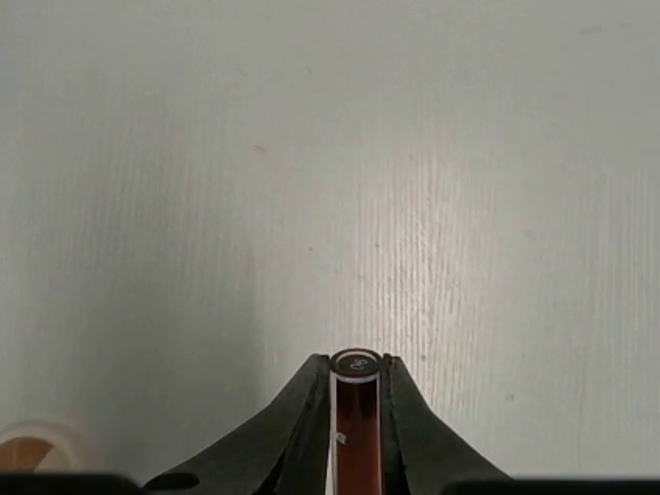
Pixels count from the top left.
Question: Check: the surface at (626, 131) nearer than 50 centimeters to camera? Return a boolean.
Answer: true

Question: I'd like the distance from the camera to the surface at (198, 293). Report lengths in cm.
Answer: approximately 31.6 centimeters

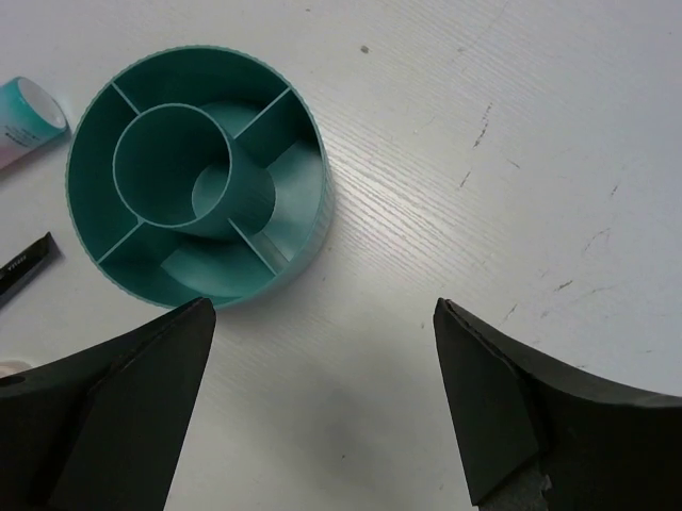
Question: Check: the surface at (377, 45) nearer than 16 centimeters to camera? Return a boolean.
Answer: false

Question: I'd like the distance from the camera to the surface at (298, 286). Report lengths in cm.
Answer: approximately 31.9 centimeters

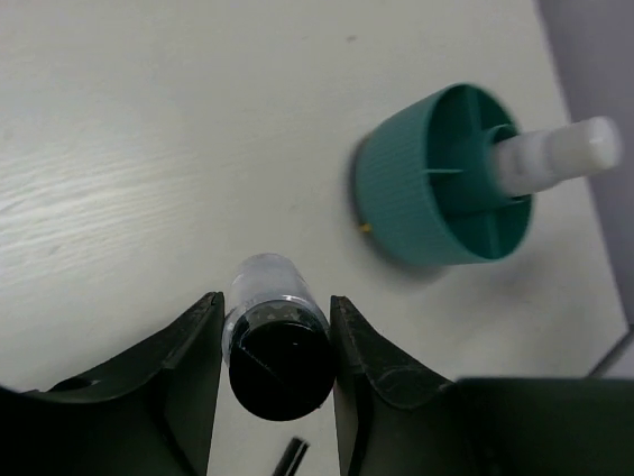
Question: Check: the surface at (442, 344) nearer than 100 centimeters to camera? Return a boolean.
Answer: true

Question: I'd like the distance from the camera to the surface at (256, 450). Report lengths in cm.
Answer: approximately 32.8 centimeters

